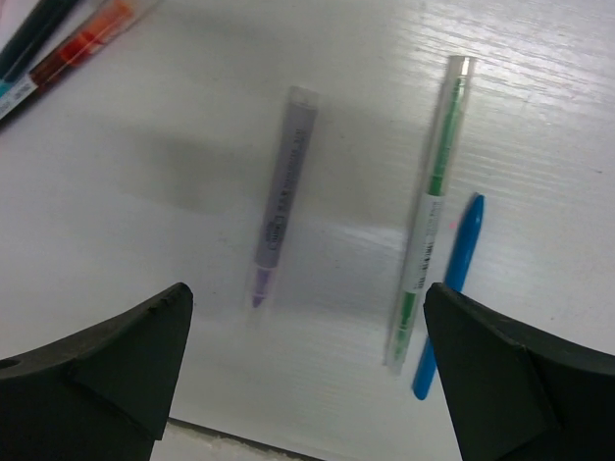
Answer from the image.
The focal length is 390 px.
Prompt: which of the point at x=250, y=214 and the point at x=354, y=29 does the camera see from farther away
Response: point at x=250, y=214

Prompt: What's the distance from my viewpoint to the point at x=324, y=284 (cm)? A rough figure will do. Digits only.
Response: 19

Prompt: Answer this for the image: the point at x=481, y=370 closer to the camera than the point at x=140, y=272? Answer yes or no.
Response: Yes.

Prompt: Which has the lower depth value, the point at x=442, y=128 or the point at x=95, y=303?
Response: point at x=442, y=128

